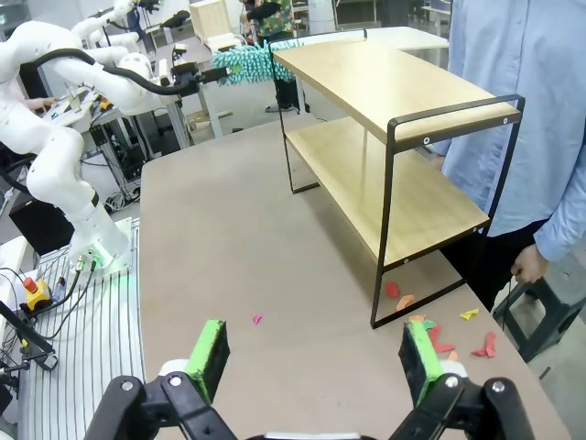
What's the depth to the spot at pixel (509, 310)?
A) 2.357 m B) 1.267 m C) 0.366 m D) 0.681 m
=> B)
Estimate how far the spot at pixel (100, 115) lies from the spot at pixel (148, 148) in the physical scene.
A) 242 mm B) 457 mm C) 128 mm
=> B)
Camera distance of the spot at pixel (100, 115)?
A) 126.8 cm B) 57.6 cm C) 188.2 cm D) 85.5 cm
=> C)
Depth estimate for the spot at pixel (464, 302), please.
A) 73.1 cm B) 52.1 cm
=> B)
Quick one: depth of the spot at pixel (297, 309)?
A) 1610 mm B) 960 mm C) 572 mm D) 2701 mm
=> C)
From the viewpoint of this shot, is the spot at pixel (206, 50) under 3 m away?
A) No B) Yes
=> B)
